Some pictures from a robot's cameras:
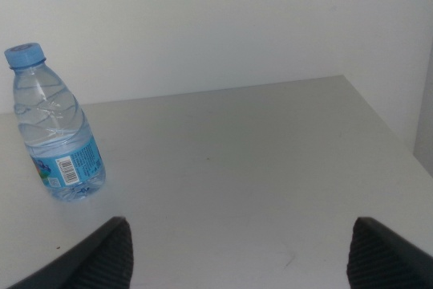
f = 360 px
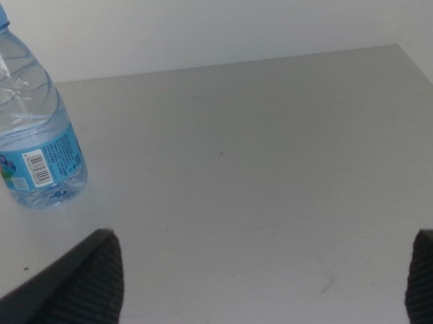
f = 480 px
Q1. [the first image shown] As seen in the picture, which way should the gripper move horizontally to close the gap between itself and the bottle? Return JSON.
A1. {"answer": "left"}

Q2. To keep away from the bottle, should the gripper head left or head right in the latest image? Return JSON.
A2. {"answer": "right"}

